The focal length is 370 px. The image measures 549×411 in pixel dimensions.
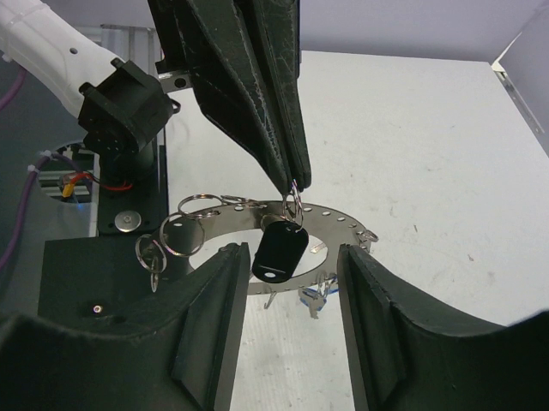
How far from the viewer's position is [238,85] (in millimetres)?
153

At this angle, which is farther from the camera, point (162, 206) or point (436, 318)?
point (162, 206)

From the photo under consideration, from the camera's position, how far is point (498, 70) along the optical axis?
2.699 ft

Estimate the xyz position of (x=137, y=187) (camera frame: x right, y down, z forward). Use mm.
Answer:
(-174, -23, 488)

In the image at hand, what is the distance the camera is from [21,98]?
0.54 meters

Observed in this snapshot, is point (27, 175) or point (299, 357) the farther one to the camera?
point (27, 175)

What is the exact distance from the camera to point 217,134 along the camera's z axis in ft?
1.86

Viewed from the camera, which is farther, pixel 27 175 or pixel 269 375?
pixel 27 175

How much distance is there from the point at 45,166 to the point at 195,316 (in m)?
0.49

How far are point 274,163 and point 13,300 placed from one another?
38.3 centimetres

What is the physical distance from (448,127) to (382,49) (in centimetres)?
22.2

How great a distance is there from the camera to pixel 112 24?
2.084 feet

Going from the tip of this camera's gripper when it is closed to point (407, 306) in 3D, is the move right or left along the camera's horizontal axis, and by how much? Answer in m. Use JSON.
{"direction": "right", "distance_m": 0.022}

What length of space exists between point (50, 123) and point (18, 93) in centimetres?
7.1

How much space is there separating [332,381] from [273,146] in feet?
1.14

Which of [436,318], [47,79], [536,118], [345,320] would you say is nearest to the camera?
[436,318]

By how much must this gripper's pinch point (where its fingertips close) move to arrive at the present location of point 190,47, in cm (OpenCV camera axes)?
(-4.6, -9.2, 2.7)

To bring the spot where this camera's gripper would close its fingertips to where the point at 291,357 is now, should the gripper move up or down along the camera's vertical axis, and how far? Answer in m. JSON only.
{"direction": "down", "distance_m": 0.154}

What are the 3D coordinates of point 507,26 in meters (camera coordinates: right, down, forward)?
(0.498, -0.383, 0.754)

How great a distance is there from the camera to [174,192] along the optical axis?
1.651 ft

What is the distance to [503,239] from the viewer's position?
0.56 m

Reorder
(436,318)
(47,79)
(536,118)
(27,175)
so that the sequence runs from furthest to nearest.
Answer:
(536,118)
(27,175)
(47,79)
(436,318)

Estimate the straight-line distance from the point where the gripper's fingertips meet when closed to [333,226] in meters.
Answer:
0.04

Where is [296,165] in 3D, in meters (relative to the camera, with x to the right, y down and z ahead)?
(0.010, -0.017, 0.160)

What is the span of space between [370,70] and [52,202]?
58.2cm

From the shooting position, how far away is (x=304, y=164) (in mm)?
160

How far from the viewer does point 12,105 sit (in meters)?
0.53
